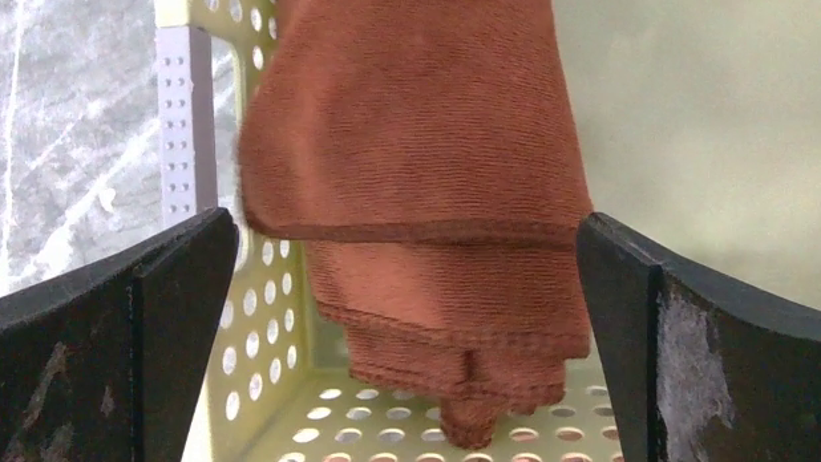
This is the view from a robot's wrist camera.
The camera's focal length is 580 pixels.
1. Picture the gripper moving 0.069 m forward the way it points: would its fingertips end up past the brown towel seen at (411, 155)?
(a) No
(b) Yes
b
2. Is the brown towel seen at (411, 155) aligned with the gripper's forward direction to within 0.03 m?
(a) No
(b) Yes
b
